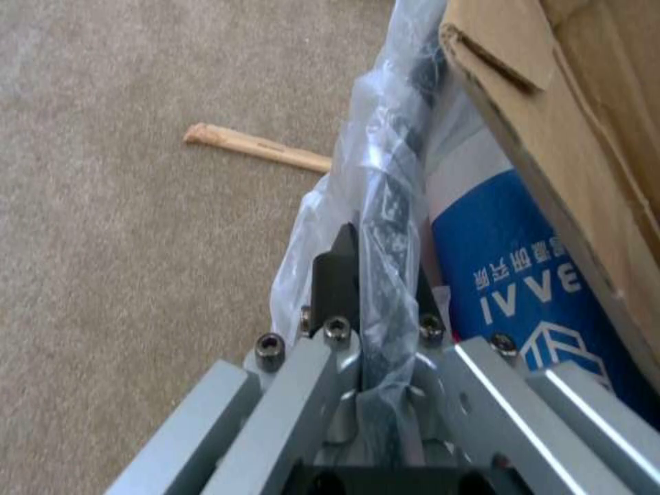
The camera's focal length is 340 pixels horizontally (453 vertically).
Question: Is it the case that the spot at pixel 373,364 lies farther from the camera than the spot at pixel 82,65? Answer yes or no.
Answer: no

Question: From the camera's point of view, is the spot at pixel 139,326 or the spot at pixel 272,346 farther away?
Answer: the spot at pixel 139,326

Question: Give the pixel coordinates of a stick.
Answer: 258,146

